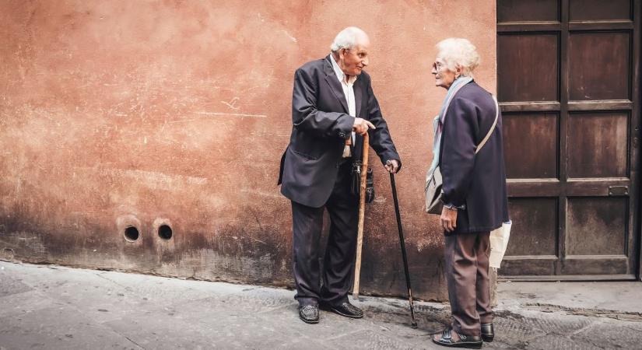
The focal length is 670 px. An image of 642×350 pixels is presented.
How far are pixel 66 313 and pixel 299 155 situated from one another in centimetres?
173

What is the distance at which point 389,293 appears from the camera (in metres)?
4.82

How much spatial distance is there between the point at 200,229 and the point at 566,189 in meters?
2.76

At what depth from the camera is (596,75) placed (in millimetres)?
5051

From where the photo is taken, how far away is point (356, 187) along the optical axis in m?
4.31

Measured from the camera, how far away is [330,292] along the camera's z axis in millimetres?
4441

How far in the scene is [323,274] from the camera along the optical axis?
4516 millimetres

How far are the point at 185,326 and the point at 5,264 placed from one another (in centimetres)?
194

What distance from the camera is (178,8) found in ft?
15.8

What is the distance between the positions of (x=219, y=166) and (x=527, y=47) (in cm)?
244

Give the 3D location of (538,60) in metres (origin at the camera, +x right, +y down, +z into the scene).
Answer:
(1.62, -0.86, 5.03)

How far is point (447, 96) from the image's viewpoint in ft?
12.6

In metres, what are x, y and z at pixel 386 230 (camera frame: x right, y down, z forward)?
(0.46, 0.39, 4.77)

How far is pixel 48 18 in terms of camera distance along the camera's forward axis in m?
4.98

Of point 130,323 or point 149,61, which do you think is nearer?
point 130,323

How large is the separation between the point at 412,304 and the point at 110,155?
96.5 inches

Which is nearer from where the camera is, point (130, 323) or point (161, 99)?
point (130, 323)

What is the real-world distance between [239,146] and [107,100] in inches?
41.3

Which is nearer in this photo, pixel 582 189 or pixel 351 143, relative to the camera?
pixel 351 143

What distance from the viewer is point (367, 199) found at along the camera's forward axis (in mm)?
4383

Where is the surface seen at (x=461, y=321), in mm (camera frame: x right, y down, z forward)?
(814, 852, 3910)
